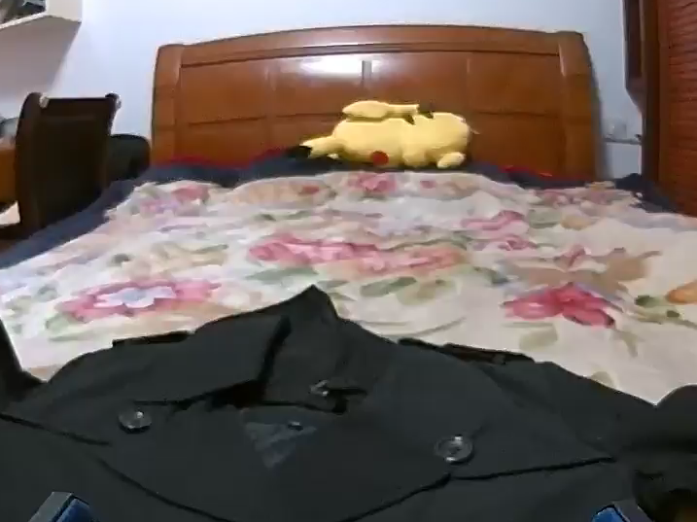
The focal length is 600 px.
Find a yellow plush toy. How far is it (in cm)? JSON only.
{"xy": [376, 132], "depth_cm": 163.7}
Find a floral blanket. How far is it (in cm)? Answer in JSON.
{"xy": [646, 303], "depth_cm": 63.4}
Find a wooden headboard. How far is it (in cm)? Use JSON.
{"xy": [225, 97], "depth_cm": 186.2}
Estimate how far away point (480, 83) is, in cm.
176.1
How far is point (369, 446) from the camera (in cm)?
36.7
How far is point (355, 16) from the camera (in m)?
1.821
